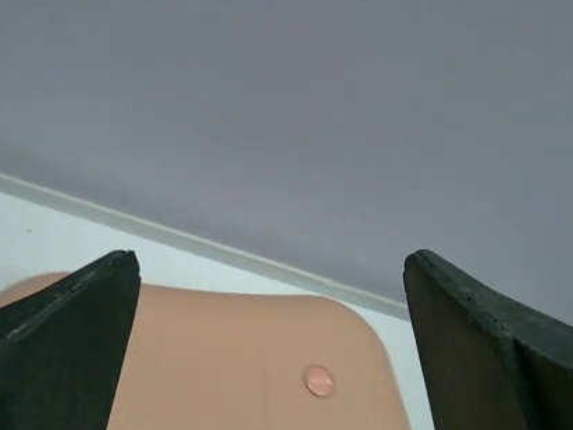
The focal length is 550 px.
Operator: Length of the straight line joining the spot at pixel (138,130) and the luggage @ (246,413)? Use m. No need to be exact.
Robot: 0.36
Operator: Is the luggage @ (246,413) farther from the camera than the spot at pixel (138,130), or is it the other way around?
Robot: spot at pixel (138,130)
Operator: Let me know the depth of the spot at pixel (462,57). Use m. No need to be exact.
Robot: 0.54
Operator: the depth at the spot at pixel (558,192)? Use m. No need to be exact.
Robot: 0.67
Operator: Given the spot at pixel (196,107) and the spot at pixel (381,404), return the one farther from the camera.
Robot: spot at pixel (196,107)
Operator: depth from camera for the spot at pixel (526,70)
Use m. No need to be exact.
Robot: 0.55
